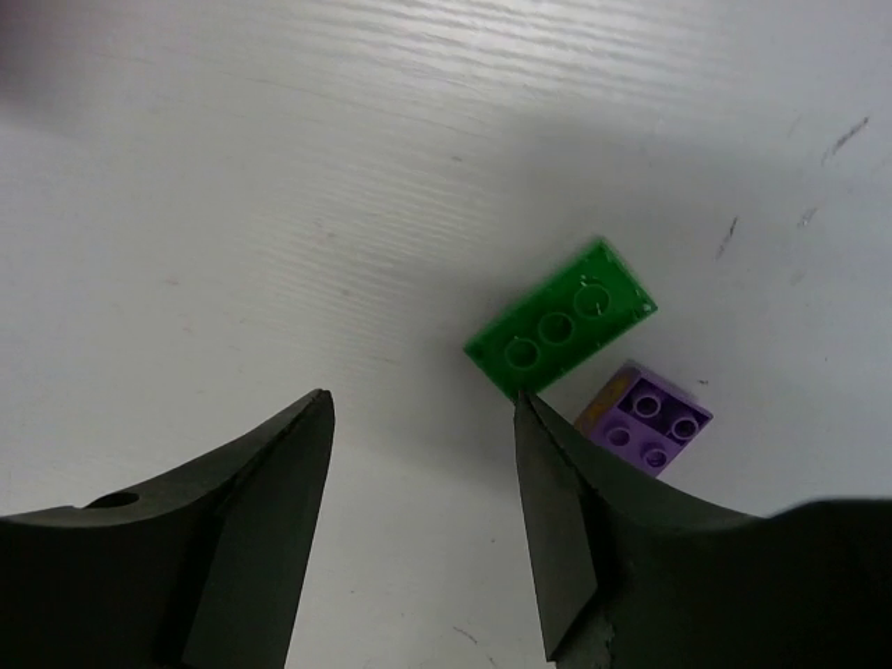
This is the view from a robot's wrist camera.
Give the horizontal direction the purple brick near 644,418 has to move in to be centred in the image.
Left.
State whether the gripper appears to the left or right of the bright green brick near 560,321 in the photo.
Left.
